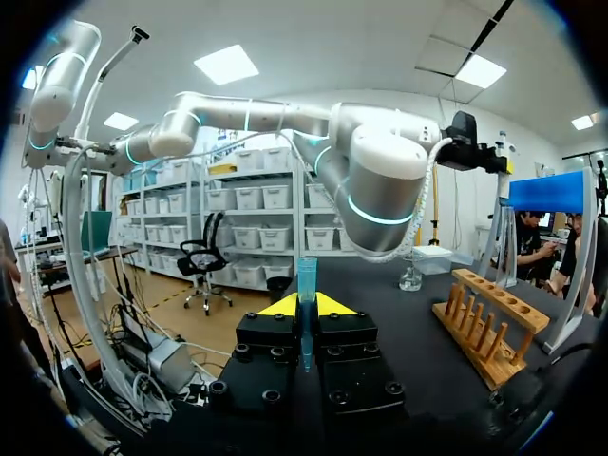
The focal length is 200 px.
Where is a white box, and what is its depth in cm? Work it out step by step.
Position in the image: (277, 195)
Edges: (276, 185), (277, 208)
Span in pixels = √((277 − 276)² + (208 − 185)²) = 23 px
True span ≈ 23.1 cm
Distance = focal length × true span ÷ span in pixels = 200 × 23.1 ÷ 23 = 200.9 cm
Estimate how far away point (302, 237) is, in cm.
198.6
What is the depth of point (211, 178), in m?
2.15
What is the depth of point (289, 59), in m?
1.71
